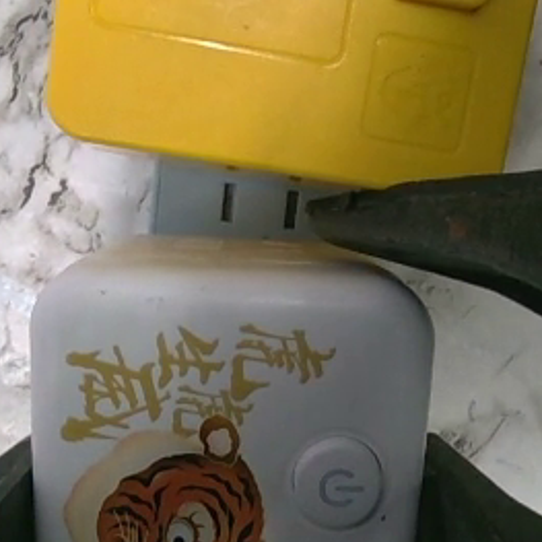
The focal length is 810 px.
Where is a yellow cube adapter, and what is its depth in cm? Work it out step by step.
Pixel: (299, 9)
Edge pixels: (56, 15), (532, 15)
Size in the image = 532 − 56 = 476 px
Real size ≈ 5.9 cm
Depth = focal length × real size ÷ size in the image = 810 × 5.9 ÷ 476 = 10.0 cm
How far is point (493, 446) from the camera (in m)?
0.207
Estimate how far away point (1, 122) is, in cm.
18.3
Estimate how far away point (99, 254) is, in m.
0.118
